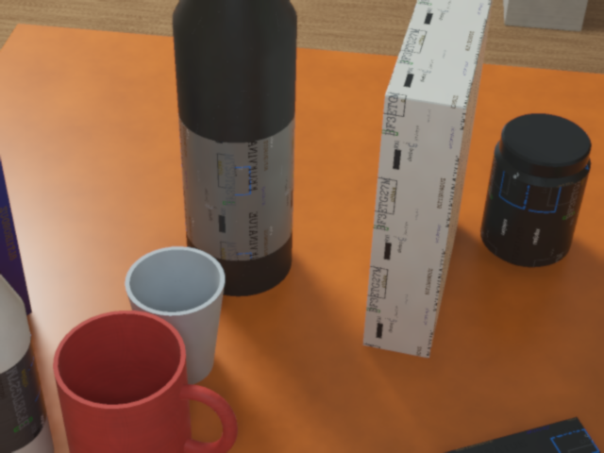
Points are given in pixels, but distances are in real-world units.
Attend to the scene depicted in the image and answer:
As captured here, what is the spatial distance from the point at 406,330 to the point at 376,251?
0.261 feet

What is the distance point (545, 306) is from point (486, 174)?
0.175 meters

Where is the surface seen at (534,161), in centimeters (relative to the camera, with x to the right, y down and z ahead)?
(18.1, -5.0, 82.6)

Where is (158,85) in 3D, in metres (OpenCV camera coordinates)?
(-0.148, -0.146, 1.094)

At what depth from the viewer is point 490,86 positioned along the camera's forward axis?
1107 mm

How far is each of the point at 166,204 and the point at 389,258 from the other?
26.7cm

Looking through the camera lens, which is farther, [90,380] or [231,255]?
[231,255]

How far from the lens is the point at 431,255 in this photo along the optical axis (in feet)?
2.458

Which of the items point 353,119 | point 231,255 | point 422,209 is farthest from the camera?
point 353,119

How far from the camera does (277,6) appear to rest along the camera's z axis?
2.366 feet

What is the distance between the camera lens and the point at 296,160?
1003 mm

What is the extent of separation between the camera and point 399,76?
0.690m

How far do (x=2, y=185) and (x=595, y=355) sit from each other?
465 mm

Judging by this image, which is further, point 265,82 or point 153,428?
point 265,82

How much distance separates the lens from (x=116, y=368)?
743mm

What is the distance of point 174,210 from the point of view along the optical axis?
94.3 cm

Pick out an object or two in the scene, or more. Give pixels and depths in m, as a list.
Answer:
- cup [181,291]: 0.798 m
- box [423,171]: 0.704 m

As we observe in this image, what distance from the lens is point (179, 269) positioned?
0.787 metres
